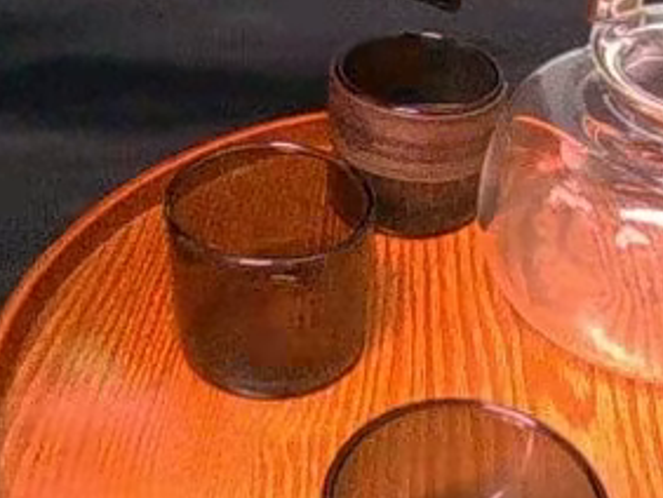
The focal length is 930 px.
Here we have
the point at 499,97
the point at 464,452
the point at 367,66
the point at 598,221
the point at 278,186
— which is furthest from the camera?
the point at 367,66

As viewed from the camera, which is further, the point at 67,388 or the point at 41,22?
the point at 41,22

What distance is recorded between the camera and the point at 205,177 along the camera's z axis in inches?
12.31

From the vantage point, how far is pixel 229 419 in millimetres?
298

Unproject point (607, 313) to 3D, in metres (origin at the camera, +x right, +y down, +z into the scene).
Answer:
(0.090, 0.021, 0.295)

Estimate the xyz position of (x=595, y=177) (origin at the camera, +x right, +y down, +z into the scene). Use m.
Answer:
(0.085, -0.023, 0.292)

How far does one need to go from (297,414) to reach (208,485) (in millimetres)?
39

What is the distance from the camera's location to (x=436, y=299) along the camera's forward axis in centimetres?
34.8

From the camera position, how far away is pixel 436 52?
1.291ft

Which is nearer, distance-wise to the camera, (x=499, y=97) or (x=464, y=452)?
(x=464, y=452)

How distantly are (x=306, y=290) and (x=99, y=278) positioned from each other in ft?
0.35

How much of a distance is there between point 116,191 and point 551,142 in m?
0.17

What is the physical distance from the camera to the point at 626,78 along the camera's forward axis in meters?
0.30

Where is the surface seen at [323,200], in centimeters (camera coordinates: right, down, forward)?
(-0.2, -1.6, 32.7)

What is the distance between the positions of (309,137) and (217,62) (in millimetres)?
107

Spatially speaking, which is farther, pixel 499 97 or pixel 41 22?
pixel 41 22

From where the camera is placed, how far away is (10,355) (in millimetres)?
311

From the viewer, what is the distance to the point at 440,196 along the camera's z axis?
36.4 cm

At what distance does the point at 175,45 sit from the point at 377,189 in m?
0.20

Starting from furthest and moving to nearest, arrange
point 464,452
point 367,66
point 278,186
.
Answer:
point 367,66, point 278,186, point 464,452

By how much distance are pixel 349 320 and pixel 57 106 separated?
0.748ft

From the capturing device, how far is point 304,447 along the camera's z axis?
0.951ft

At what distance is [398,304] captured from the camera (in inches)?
13.58
